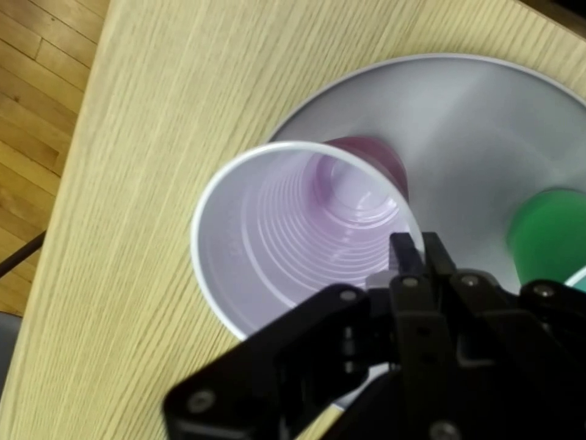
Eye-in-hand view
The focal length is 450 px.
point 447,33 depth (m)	0.254
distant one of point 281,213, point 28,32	point 28,32
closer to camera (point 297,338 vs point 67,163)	point 297,338
